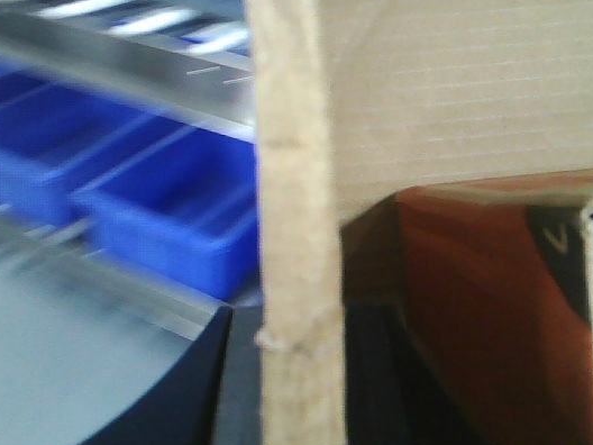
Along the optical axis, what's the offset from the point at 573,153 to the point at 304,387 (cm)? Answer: -18.0 centimeters.
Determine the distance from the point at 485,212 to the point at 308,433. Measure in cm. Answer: 6.9 centimeters.
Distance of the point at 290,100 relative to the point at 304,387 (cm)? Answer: 3.7 centimeters.
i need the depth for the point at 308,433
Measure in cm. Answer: 7.0 centimeters.
